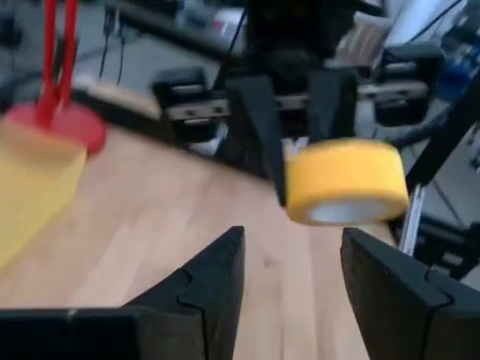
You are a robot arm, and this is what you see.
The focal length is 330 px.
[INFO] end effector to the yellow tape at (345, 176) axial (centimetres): 4.3
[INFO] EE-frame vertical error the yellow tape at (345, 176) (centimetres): up 0.6
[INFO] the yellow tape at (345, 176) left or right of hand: right
